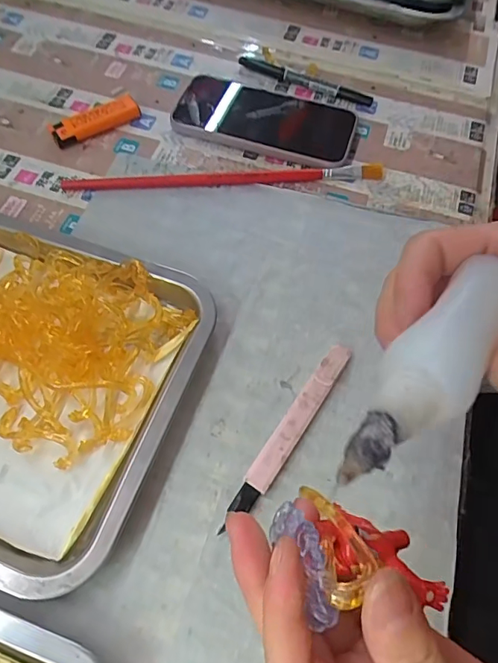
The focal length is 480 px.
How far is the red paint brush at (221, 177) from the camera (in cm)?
40.5
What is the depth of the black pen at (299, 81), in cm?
47.1
